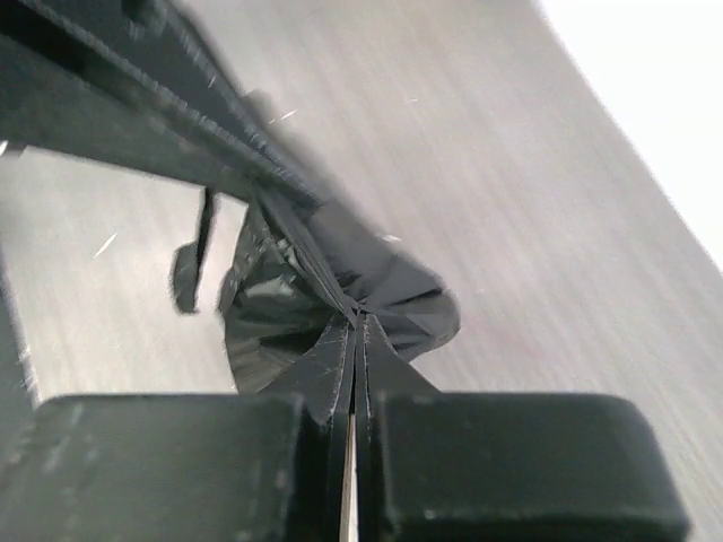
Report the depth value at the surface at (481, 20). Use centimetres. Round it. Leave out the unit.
56
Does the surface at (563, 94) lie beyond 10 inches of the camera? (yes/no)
yes
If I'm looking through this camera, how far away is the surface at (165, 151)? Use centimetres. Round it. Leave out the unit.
11
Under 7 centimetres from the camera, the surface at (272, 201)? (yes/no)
no
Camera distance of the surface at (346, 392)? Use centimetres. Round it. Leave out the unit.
8
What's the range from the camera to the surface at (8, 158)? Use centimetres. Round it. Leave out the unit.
47
